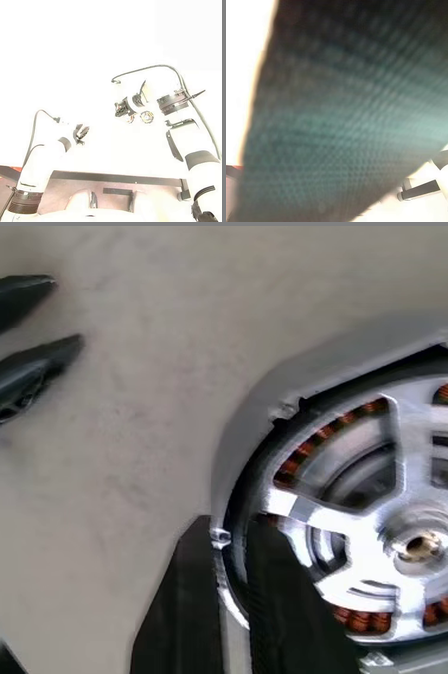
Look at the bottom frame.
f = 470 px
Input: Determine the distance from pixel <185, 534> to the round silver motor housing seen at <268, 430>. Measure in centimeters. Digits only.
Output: 3.1
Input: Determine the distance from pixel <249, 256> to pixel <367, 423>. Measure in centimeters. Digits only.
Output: 9.6
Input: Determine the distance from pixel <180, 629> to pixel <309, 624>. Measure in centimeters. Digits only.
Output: 1.9
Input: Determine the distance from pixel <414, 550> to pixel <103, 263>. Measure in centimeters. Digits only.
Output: 16.1
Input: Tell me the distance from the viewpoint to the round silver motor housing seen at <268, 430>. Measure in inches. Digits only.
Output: 4.0
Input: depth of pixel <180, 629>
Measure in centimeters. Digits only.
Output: 6.5
